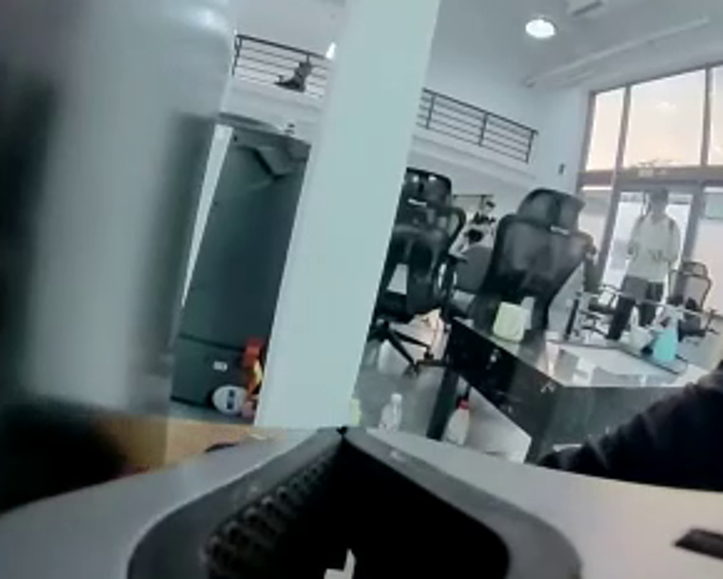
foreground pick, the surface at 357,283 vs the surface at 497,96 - the surface at 357,283
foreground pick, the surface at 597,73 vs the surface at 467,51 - the surface at 597,73
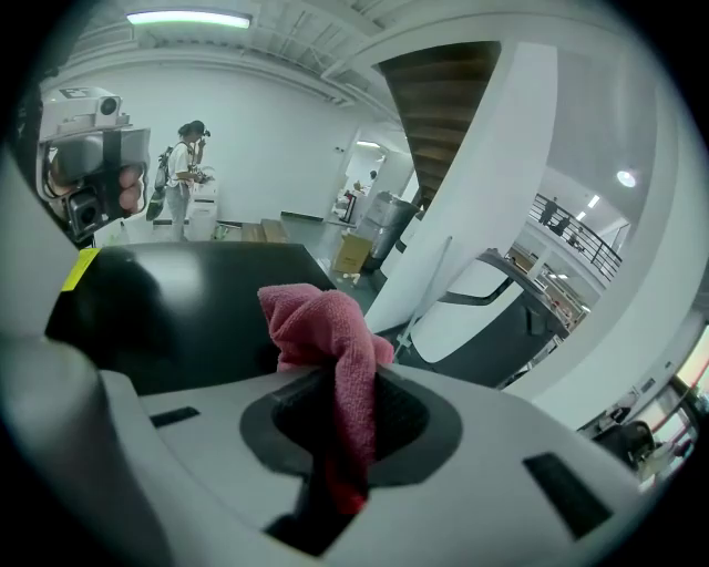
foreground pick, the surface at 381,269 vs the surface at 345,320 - the surface at 345,320
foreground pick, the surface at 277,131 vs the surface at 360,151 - the surface at 277,131
